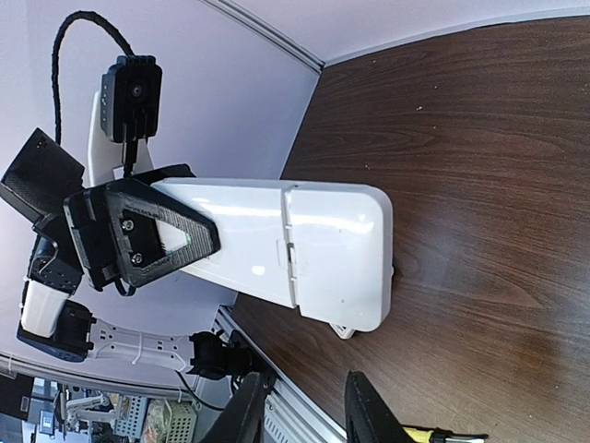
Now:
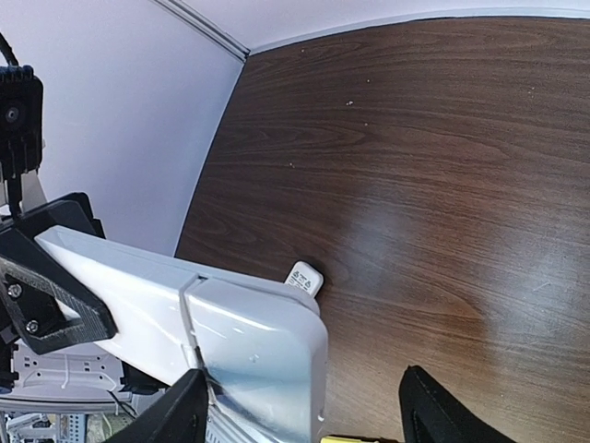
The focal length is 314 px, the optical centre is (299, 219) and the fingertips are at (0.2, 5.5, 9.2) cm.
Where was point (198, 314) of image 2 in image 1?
[295, 206]
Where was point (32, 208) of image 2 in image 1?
[141, 172]
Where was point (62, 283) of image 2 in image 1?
[176, 209]
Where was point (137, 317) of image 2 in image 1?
[240, 228]
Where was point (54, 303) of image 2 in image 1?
[158, 240]
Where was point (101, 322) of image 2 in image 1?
[209, 236]
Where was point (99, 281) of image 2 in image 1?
[209, 204]
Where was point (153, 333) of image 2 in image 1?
[252, 240]
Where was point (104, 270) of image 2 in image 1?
[217, 189]
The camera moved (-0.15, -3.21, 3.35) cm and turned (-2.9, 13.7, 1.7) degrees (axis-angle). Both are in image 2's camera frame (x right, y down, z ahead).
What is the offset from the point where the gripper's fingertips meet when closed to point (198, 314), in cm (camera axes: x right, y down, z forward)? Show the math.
Same point in image 1: (295, 206)
Lens distortion: small
Corrected for the turn = (295, 206) rotated by (2.9, -13.7, -1.7) degrees = (217, 191)
Disparity in y = 191 - 314 = -123 px
Pixels from centre = 191 - 219 = -28 px
Depth = (focal length × move down - pixels from centre × move ahead) / disparity = (314 × (-3.21) - (-28) × 3.35) / (-123) = (-1007.94 - (-93.8)) / (-123) = -914.14 / (-123) = 7.4 cm
Right of the camera ≈ -2.6 cm
Down from the camera ≈ 2.4 cm
Offset = (right, down, depth) - fingertips = (-2.6, 2.4, 7.4) - (0.2, 5.5, 9.2) = (-2.8, -3.1, -1.8) cm
If I closed now, would that point be between the fingertips? no
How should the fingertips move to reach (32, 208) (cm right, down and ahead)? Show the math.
Same point in image 1: (141, 172)
Lens distortion: noticeable, but triangulation still works here
Corrected for the turn = (141, 172) rotated by (2.9, -13.7, -1.7) degrees = (27, 153)
Disparity in y = 153 - 208 = -55 px
Pixels from centre = 153 - 219 = -66 px
Depth = (focal length × move down - pixels from centre × move ahead) / disparity = (314 × (-3.21) - (-66) × 3.35) / (-55) = (-1007.94 - (-221.1)) / (-55) = -786.84 / (-55) = 14.3 cm
Right of the camera ≈ -16.3 cm
Down from the camera ≈ -0.7 cm
Offset = (right, down, depth) - fingertips = (-16.3, -0.7, 14.3) - (0.2, 5.5, 9.2) = (-16.5, -6.2, 5.1) cm
If I closed now, would that point be between the fingertips? no
